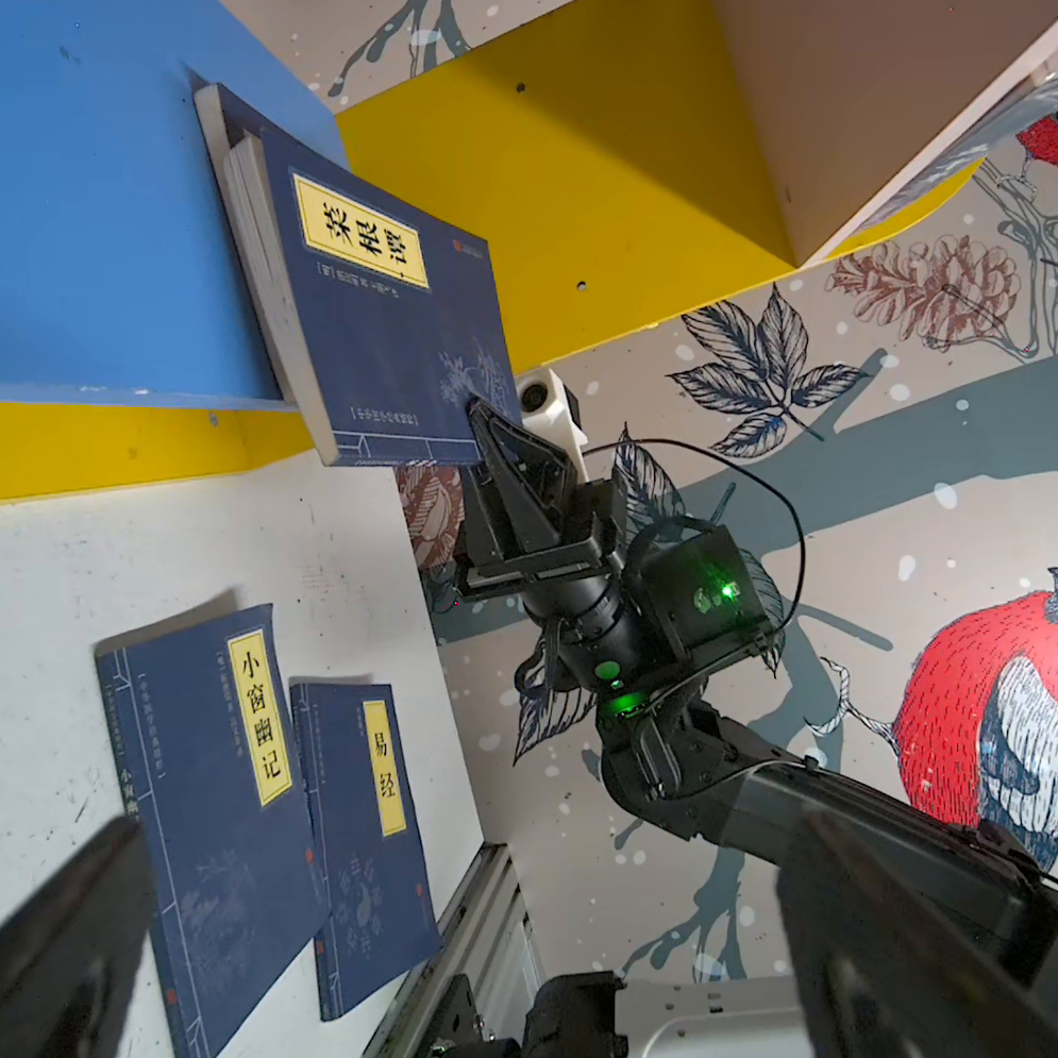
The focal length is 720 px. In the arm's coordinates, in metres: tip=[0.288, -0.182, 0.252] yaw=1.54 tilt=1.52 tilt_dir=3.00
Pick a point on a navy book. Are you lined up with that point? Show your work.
Navy book: at (187, 686)
Spot straight below the gripper: left of the picture
Offset right in the picture ≈ 0.153 m
Offset up in the picture ≈ 0.207 m
Picture right, in the arm's axes = (cos(yaw), sin(yaw)) = (cos(1.54), sin(1.54)) = (0.031, 1.000)
Picture up, in the arm's axes = (-sin(yaw), cos(yaw)) = (-1.000, 0.031)
Move = offset right * picture right + offset up * picture up = 0.153 * (0.031, 1.000) + 0.207 * (-1.000, 0.031) = (-0.202, 0.159) m
New position = tip + move = (0.288, -0.182) + (-0.202, 0.159) = (0.086, -0.023) m
Length of the move = sqrt((-0.202)^2 + 0.159^2) = 0.257 m
Lined up (within 0.02 m)? 0.257 >= 0.02, so no
